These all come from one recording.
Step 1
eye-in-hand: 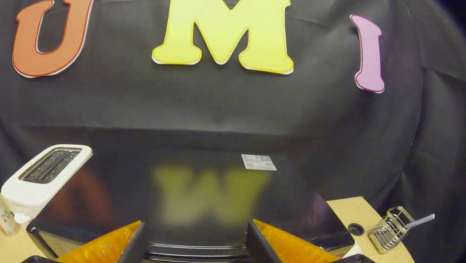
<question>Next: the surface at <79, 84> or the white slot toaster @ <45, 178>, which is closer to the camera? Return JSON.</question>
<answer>{"estimate": "white slot toaster @ <45, 178>"}</answer>
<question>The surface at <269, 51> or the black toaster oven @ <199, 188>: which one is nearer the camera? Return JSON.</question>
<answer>{"estimate": "black toaster oven @ <199, 188>"}</answer>
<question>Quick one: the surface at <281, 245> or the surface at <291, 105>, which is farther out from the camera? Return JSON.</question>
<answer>{"estimate": "surface at <291, 105>"}</answer>
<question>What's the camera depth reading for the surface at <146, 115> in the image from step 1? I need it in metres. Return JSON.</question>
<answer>{"estimate_m": 0.449}</answer>
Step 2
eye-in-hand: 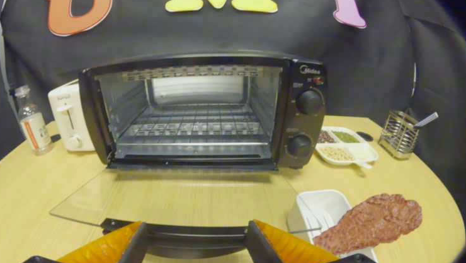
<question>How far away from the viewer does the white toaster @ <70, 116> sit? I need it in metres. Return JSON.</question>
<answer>{"estimate_m": 0.300}</answer>
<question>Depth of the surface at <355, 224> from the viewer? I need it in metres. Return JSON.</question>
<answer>{"estimate_m": 0.156}</answer>
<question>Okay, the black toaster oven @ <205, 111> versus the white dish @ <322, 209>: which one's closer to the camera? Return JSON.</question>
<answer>{"estimate": "white dish"}</answer>
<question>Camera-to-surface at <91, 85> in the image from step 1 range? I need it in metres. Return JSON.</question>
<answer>{"estimate_m": 0.393}</answer>
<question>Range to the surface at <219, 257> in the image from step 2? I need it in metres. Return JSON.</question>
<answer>{"estimate_m": 0.173}</answer>
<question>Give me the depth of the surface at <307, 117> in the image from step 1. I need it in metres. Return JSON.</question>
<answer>{"estimate_m": 0.537}</answer>
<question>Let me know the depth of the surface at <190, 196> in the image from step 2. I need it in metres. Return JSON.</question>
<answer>{"estimate_m": 0.259}</answer>
